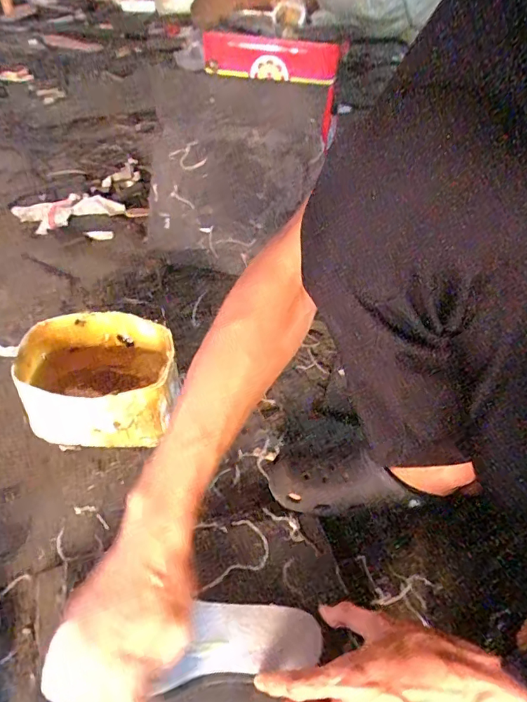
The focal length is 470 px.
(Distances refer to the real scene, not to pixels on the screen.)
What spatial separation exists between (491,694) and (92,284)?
79.7 centimetres

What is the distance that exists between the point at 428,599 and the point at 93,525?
0.384 meters

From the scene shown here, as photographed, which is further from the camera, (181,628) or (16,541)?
(16,541)

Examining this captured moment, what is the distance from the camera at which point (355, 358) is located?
70.9 centimetres

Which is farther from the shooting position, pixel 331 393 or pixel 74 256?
pixel 74 256

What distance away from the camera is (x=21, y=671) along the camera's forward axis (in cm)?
45.1

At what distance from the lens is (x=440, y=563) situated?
51.1 cm

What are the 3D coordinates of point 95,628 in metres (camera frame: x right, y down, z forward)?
(-0.118, 0.195, 0.333)

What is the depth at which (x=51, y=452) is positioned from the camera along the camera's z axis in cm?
62.0

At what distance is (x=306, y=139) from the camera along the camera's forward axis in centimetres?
86.3

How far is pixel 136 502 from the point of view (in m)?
0.376

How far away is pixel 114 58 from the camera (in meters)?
1.742

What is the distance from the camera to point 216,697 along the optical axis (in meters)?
0.414

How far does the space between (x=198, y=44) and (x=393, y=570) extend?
2.020 m

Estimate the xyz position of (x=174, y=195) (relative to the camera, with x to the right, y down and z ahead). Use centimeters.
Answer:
(-16.5, -29.0, 88.4)

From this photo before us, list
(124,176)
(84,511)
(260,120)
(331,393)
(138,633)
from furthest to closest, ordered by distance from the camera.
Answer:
(124,176) → (260,120) → (331,393) → (84,511) → (138,633)

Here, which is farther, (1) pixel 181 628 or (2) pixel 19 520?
(2) pixel 19 520

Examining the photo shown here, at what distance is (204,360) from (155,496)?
0.380ft

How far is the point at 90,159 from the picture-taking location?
1.303 metres

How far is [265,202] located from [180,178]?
0.530ft

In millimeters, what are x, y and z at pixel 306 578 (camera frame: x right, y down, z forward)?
(47, 247, 515)

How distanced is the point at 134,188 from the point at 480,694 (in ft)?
3.627

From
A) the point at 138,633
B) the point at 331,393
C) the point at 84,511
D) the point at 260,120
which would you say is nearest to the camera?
the point at 138,633
